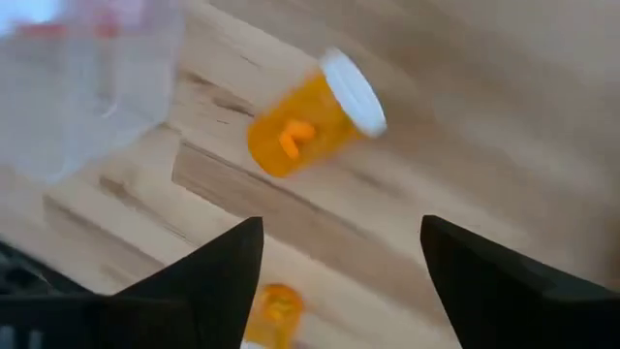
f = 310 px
From fingertips to the bottle seen at 276,311, what's the distance? A rough figure will do. Tell me briefly.
7 in in a straight line.

